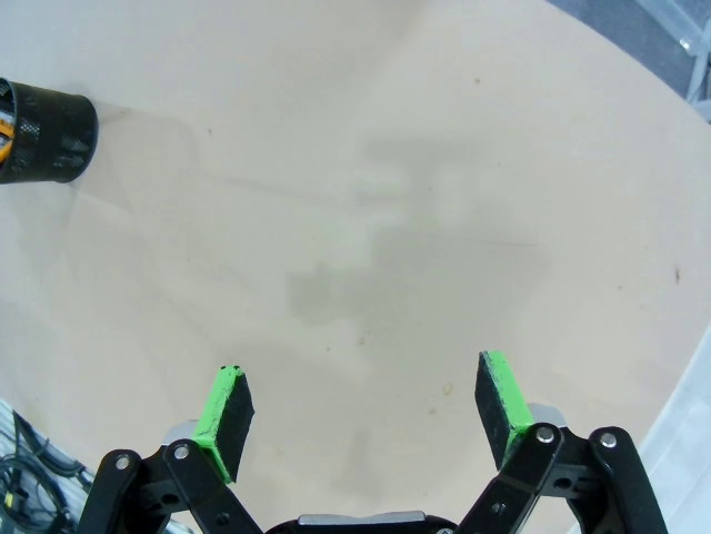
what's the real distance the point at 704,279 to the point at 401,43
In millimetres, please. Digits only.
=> 333
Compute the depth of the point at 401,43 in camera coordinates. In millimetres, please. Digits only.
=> 253
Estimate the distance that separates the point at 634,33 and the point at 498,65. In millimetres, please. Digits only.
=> 1342
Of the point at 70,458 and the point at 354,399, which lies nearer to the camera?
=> point at 354,399
